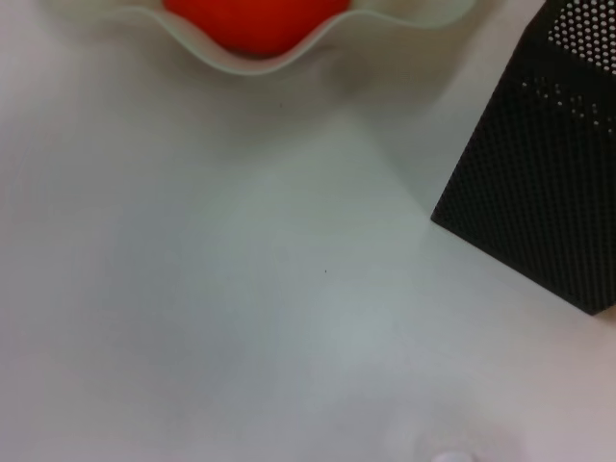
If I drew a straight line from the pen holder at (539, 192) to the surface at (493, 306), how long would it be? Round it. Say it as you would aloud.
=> Two inches.
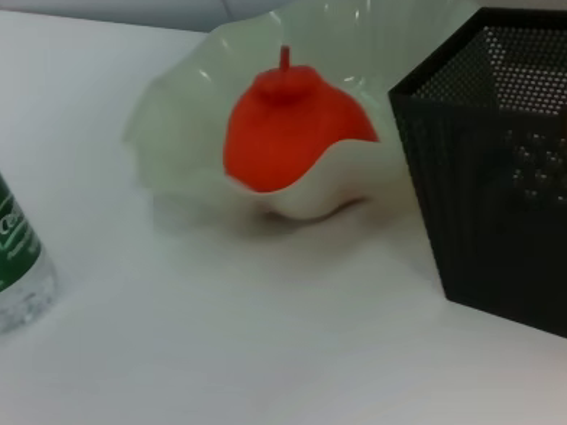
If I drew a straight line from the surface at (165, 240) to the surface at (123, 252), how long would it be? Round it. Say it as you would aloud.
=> One inch.
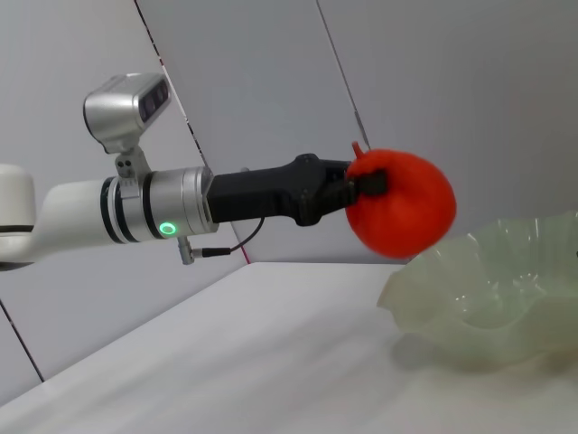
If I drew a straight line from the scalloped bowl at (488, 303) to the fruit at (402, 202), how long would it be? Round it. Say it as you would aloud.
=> Seven inches.
